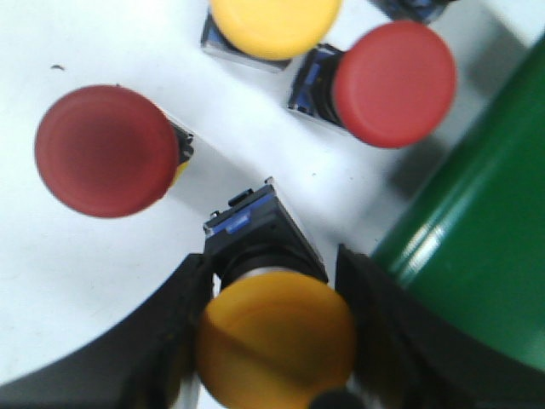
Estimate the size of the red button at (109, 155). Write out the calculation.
Real size ≈ 3.7 cm
Endpoints: (57, 102), (155, 201)
Apparent size = √((155 - 57)² + (201 - 102)²) = 139 px
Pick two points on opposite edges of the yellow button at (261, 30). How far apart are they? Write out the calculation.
Real size ≈ 3.1 cm
Endpoints: (220, 30), (327, 30)
Apparent size = 327 - 220 = 107 px
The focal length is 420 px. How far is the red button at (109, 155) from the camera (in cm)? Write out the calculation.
Distance = focal length · real size / apparent size = 420 · 3.7 / 139 = 11.2 cm
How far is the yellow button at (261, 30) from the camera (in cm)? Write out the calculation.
Distance = focal length · real size / apparent size = 420 · 3.1 / 107 = 12.2 cm
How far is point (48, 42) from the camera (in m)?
0.176
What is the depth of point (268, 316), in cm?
9.1
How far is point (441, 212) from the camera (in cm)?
14.6
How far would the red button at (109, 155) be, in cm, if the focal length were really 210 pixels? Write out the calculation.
Distance = focal length · real size / apparent size = 210 · 3.7 / 139 = 5.6 cm
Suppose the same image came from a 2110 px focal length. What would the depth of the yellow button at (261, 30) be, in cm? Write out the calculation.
Distance = focal length · real size / apparent size = 2110 · 3.1 / 107 = 61.1 cm
